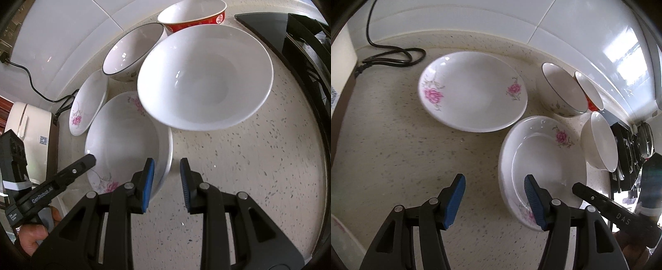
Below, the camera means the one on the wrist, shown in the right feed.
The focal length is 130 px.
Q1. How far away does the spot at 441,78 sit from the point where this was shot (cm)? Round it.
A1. Close to 16 cm.

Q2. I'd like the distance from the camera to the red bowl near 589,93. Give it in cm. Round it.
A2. 25 cm or so.

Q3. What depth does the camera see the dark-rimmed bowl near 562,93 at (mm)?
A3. Approximately 220 mm.

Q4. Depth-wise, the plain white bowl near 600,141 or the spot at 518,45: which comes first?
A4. It looks like the plain white bowl near 600,141 is nearer.

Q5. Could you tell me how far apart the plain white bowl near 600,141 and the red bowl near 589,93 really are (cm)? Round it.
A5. Roughly 14 cm in a straight line.

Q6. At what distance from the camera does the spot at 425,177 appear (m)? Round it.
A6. Approximately 0.13 m.

